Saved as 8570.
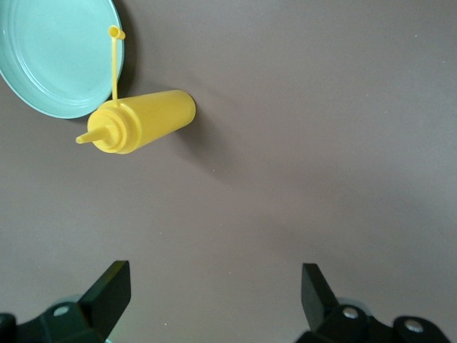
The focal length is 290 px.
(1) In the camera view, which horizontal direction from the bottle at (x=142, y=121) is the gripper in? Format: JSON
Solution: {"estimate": "right"}
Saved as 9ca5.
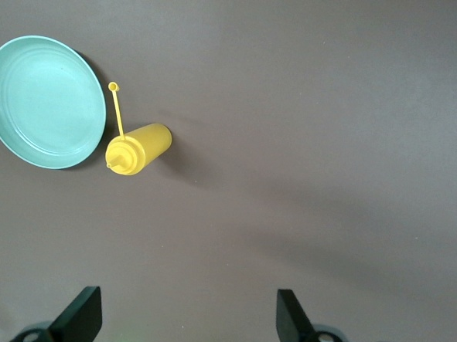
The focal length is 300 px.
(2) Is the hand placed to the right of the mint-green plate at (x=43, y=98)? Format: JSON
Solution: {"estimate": true}
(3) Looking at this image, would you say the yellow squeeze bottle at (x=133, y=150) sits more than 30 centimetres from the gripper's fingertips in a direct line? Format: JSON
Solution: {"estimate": false}
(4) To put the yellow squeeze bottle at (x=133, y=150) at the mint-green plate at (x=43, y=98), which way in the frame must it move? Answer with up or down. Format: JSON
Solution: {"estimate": "up"}
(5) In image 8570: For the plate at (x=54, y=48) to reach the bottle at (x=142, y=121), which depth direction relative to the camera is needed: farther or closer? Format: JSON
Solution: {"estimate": "closer"}
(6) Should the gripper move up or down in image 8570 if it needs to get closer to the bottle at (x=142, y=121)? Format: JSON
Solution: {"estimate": "up"}
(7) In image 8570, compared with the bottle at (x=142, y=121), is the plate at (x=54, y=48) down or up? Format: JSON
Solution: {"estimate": "up"}
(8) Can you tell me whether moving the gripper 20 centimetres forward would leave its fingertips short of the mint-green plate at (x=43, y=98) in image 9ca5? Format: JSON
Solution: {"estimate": true}
